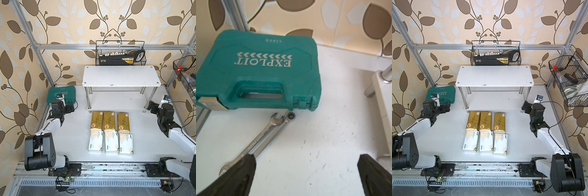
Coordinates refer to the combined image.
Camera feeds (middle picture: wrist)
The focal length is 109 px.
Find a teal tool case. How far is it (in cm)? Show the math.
Location: (256, 71)
Endpoints: (199, 70), (319, 71)
Apparent size = √((319 − 199)² + (71 − 70)²) = 120 px
Physical size ≈ 23.4 cm
Distance = focal length × physical size ÷ apparent size = 109 × 23.4 ÷ 120 = 21.3 cm
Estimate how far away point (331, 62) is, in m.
0.344
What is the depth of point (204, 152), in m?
0.195
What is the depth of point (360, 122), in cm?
25.7
